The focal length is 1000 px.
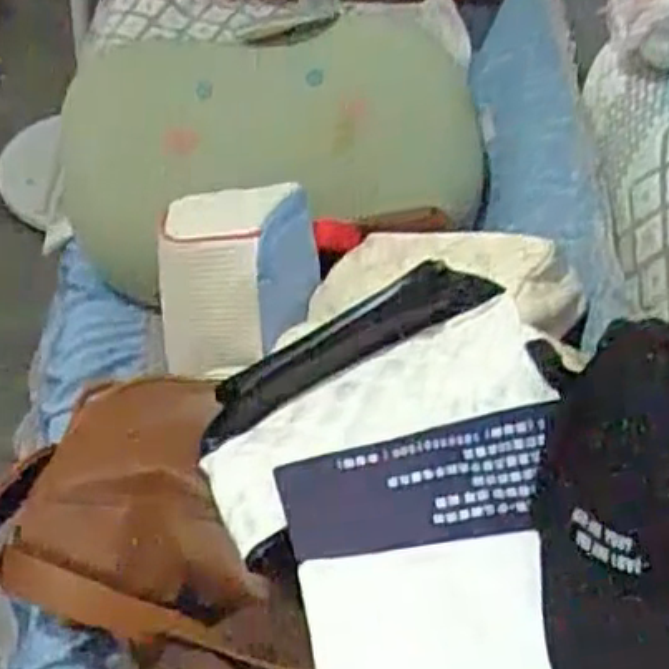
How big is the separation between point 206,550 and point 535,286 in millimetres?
389

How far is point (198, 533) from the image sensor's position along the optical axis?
797 millimetres

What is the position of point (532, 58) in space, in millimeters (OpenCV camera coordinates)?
(239, -337, 1238)

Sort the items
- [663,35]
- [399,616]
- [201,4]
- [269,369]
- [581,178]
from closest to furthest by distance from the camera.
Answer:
[399,616], [269,369], [663,35], [581,178], [201,4]

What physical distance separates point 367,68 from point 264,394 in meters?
0.601

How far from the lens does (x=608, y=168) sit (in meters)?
0.989

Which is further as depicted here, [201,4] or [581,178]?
[201,4]

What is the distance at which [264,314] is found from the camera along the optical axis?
41.39 inches

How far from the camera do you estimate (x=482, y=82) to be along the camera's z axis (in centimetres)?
136.2

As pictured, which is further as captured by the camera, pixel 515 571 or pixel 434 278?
pixel 434 278

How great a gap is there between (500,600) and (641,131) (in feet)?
1.640

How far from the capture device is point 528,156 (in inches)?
45.61

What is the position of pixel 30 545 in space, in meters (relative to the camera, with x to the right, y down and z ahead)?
(-0.248, 0.171, 0.800)

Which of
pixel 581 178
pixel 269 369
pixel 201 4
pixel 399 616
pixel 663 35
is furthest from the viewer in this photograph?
pixel 201 4

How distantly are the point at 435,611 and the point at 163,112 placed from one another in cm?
80.6

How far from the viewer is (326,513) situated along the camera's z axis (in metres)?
0.684

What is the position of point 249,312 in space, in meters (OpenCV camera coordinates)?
(-0.090, -0.023, 1.045)

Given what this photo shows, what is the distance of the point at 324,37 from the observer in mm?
1222

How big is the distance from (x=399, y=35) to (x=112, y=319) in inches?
19.45

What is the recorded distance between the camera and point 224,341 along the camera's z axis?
3.531 ft

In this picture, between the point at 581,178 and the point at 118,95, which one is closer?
the point at 581,178

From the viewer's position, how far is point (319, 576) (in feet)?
2.141

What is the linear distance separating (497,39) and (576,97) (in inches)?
11.33
